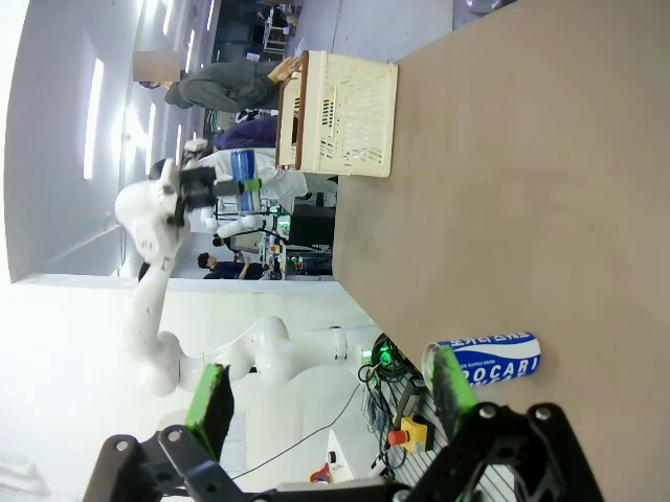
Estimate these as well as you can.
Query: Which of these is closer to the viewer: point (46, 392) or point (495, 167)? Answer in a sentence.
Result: When point (46, 392) and point (495, 167) are compared by distance to the camera, the closer is point (495, 167).
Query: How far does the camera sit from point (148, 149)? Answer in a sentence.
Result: From the lens, point (148, 149) is about 14.7 feet away.
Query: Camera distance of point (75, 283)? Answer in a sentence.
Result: The camera is separated from point (75, 283) by 5.8 feet.
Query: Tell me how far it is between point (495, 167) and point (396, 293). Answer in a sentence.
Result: The actual distance between point (495, 167) and point (396, 293) is close to 1.2 feet.
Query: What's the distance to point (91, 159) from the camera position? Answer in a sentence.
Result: From where the picture was taken, point (91, 159) is about 9.2 feet away.
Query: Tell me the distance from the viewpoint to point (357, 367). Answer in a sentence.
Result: The photo places point (357, 367) at a depth of 3.4 feet.
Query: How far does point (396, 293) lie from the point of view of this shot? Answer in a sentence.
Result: From the lens, point (396, 293) is about 2.5 feet away.
